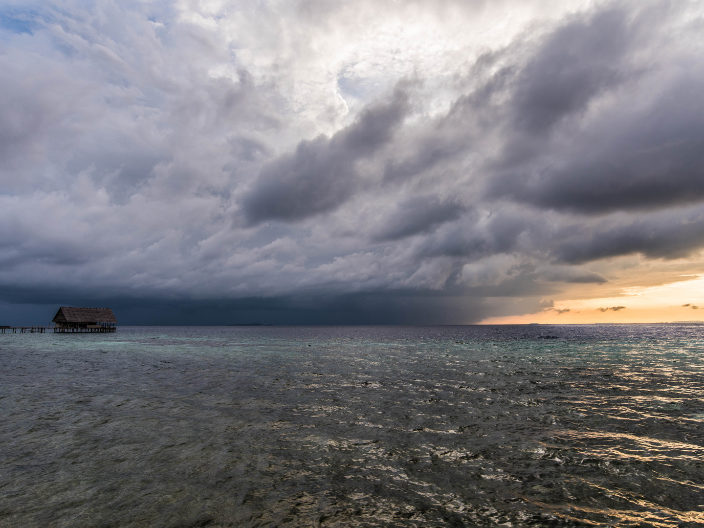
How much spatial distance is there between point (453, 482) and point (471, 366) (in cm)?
2471

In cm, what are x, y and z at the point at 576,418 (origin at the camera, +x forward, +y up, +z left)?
(1414, -614, -880)

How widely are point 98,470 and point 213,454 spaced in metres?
2.77

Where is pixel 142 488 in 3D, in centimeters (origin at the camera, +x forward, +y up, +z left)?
(785, -513, 477)

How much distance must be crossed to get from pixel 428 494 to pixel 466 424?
19.9 ft

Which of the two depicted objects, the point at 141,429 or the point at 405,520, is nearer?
the point at 405,520

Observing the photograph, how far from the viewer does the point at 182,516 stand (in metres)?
6.65

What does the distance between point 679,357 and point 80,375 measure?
57.3 metres

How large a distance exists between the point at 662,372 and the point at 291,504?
31671 mm

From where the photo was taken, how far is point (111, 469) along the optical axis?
8886 mm

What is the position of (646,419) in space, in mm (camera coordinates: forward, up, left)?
(13817, -6020, -11237)

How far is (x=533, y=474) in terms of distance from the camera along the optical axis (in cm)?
867

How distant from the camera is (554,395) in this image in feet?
61.6

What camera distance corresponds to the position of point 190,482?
26.9 ft

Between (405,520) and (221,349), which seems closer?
(405,520)

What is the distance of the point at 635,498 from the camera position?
7.50 m

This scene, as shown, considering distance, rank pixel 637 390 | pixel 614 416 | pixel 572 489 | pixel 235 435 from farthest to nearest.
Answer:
1. pixel 637 390
2. pixel 614 416
3. pixel 235 435
4. pixel 572 489

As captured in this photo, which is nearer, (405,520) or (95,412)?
(405,520)

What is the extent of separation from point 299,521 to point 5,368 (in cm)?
3691

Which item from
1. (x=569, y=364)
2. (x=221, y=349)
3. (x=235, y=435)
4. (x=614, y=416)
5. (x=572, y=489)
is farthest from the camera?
(x=221, y=349)

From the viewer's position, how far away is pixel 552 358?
40.2 meters

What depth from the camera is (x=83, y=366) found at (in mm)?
31633

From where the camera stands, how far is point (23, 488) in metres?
7.81
